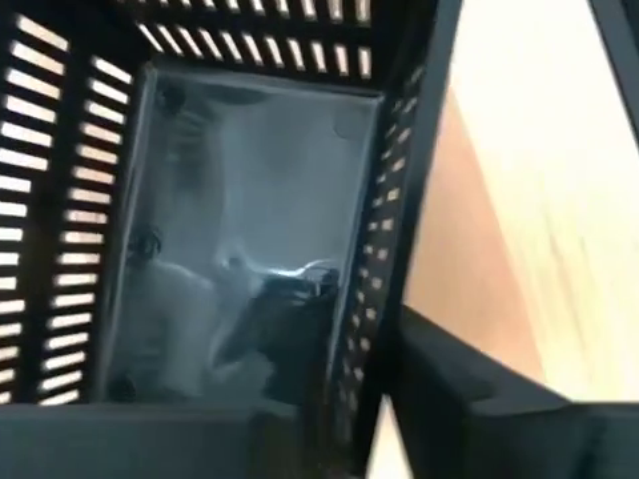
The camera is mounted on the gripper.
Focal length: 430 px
- How far from the camera would you say the point at (491,382) is? Give it in meters. No need to be exact. Leave out the unit.
= 0.06
- Given the point at (43,250) and the point at (475,409), return the one farther from the camera.
= point at (43,250)
- What distance is the point at (216,274) from the camera at? Give it in meters. No need to be exact. Leave out the unit.
= 0.14
- How far back from the lens is the point at (491,182)? Give it in meters. No need to be exact. Leave out the unit.
= 0.14
- Report the depth value at the point at (425,371). Give it in meters. No need to be exact. Leave out the unit.
= 0.07
